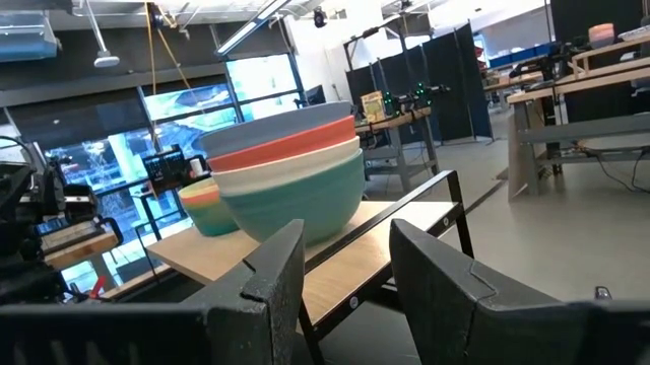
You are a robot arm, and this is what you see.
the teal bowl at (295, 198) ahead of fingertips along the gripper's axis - 6.2 inches
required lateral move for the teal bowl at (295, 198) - left
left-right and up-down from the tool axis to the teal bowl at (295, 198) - left by 1.4 inches and down by 2.1 inches
